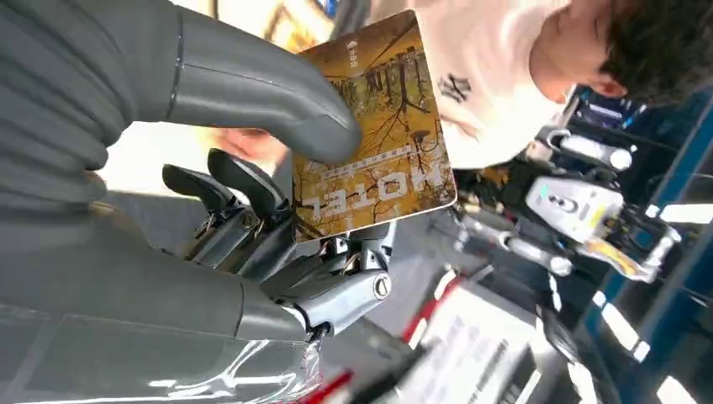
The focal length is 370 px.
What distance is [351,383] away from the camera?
1304 mm

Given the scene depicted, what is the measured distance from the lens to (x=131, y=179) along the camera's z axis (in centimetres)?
40.6

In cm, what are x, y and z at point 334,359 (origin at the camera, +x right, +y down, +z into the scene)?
(-8.3, 56.2, 131.8)

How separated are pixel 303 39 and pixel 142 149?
0.263m

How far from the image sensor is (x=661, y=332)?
3372mm

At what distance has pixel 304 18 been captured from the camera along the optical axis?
0.512 metres

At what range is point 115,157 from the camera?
0.378 metres

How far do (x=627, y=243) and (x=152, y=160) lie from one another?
203.9cm

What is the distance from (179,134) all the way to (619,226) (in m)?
1.975

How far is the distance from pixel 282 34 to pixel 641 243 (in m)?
1.930

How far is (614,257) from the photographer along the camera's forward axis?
1.681m

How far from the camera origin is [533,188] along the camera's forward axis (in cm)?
184.6

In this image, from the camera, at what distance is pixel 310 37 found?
52.5 cm

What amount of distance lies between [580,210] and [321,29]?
1659 millimetres

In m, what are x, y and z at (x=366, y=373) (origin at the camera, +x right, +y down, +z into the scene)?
(0.032, 0.587, 1.266)

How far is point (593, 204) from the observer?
5.605 feet

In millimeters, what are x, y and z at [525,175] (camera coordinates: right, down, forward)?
(886, -156, 1912)
